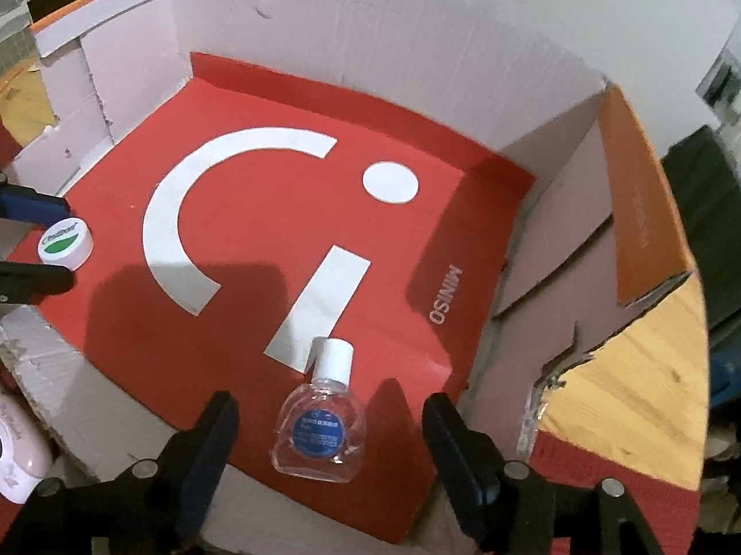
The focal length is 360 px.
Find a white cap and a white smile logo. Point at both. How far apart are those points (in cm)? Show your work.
White cap: pixel (335, 359), depth ≈ 14.8 cm
White smile logo: pixel (316, 311), depth ≈ 16.9 cm
Offset across the image ≈ 2.2 cm
Depth offset = 16.9 - 14.8 = 2.1 cm
Total distance = sqrt(offset across the image^2 + depth offset^2) = sqrt(2.2^2 + 2.1^2) = 3.0 cm
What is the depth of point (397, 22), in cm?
14.2
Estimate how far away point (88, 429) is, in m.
0.104
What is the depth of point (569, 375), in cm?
17.3
